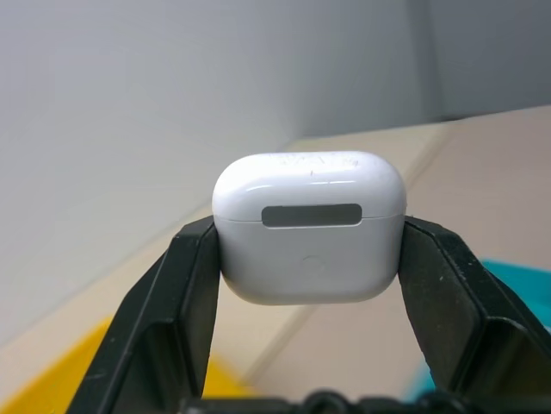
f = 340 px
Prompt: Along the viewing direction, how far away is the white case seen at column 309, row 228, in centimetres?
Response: 8.5 centimetres.

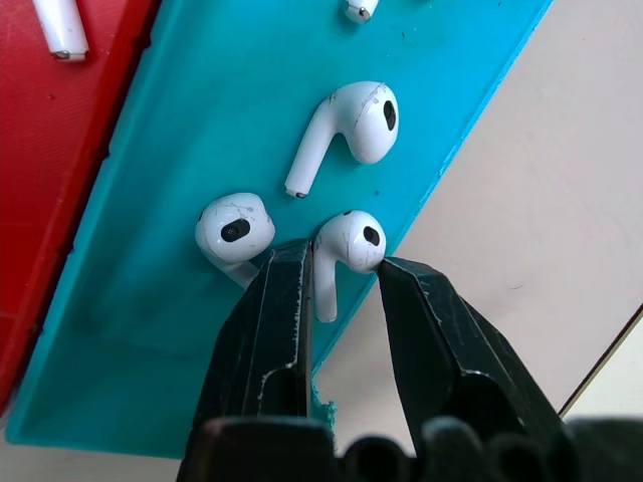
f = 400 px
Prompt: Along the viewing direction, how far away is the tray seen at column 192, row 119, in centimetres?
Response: 8.4 centimetres.

